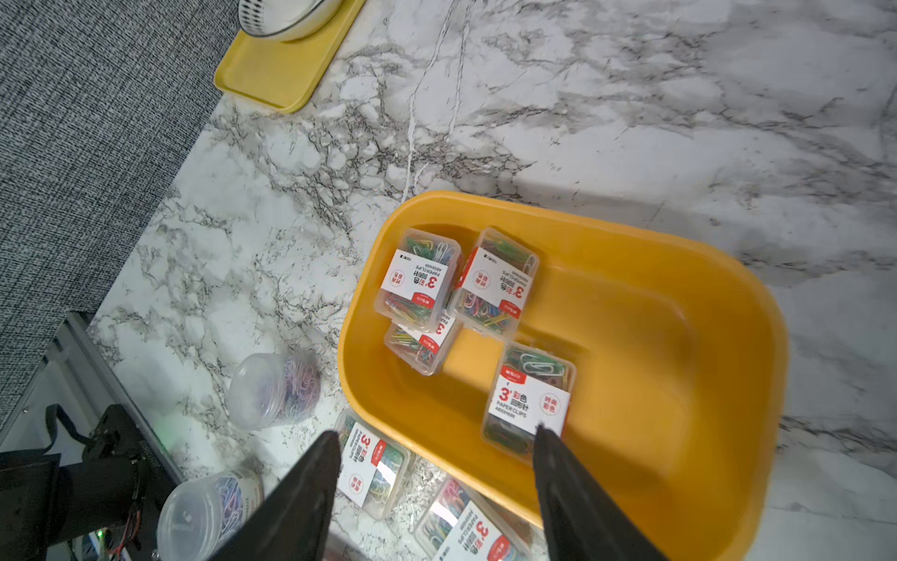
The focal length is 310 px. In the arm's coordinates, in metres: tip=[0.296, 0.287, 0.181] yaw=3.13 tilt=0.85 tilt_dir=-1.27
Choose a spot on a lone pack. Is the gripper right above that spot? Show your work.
Lone pack: at (527, 388)
Where the gripper would land: (504, 417)
Error right in the picture ≈ 0.018 m
Error up in the picture ≈ 0.018 m
Picture right, in the arm's axes = (cos(yaw), sin(yaw)) = (cos(3.13), sin(3.13)) = (-1.000, 0.012)
Picture up, in the arm's axes = (-sin(yaw), cos(yaw)) = (-0.012, -1.000)
Move = error right × picture right + error up × picture up = 0.018 × (-1.000, 0.012) + 0.018 × (-0.012, -1.000) = (-0.018, -0.018) m
Goal = tip + move = (0.296, 0.287) + (-0.018, -0.018) = (0.278, 0.269) m
Distance to move = √((-0.018)² + (-0.018)²) = 0.025 m
Lined up (within 0.02 m)? 0.025 ≥ 0.02, so no
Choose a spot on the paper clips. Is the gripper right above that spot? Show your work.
Paper clips: at (495, 283)
Where the gripper would land: (504, 417)
Error right in the picture ≈ 0.001 m
Error up in the picture ≈ 0.087 m
Picture right, in the arm's axes = (cos(yaw), sin(yaw)) = (cos(3.13), sin(3.13)) = (-1.000, 0.012)
Picture up, in the arm's axes = (-sin(yaw), cos(yaw)) = (-0.012, -1.000)
Move = error right × picture right + error up × picture up = 0.001 × (-1.000, 0.012) + 0.087 × (-0.012, -1.000) = (-0.002, -0.087) m
Goal = tip + move = (0.296, 0.287) + (-0.002, -0.087) = (0.294, 0.200) m
Distance to move = √((-0.002)² + (-0.087)²) = 0.087 m
Lined up (within 0.02 m)? 0.087 ≥ 0.02, so no
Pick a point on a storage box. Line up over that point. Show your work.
Storage box: at (704, 388)
Where the gripper would land: (504, 417)
Error right in the picture ≈ 0.124 m
Error up in the picture ≈ 0.018 m
Picture right, in the arm's axes = (cos(yaw), sin(yaw)) = (cos(3.13), sin(3.13)) = (-1.000, 0.012)
Picture up, in the arm's axes = (-sin(yaw), cos(yaw)) = (-0.012, -1.000)
Move = error right × picture right + error up × picture up = 0.124 × (-1.000, 0.012) + 0.018 × (-0.012, -1.000) = (-0.124, -0.017) m
Goal = tip + move = (0.296, 0.287) + (-0.124, -0.017) = (0.172, 0.270) m
Distance to move = √((-0.124)² + (-0.017)²) = 0.125 m
Lined up to begin with (within 0.02 m)? 0.125 ≥ 0.02, so no
